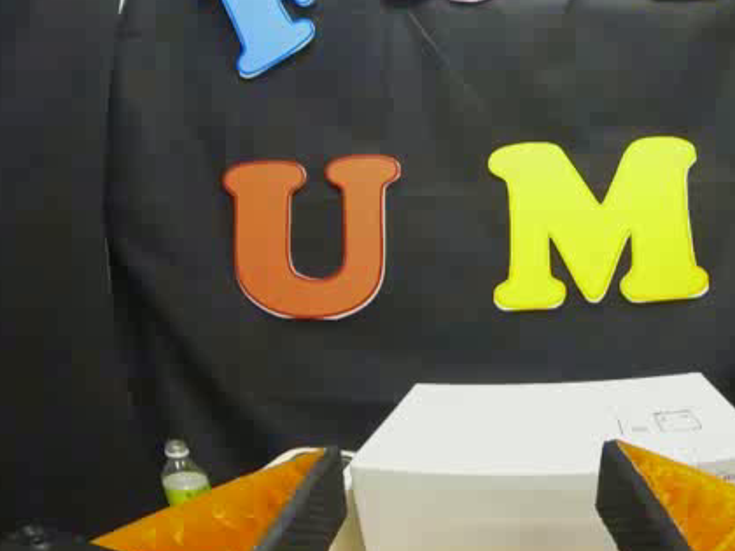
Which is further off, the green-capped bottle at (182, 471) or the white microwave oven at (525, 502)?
The green-capped bottle
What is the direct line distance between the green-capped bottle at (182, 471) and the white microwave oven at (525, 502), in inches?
Roughly 15.6 in
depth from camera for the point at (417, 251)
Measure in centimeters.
Roughly 87.8 cm
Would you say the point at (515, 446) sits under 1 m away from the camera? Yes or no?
Yes
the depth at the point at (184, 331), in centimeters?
Roughly 94.4 cm
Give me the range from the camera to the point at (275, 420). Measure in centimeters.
Roughly 93.5 cm
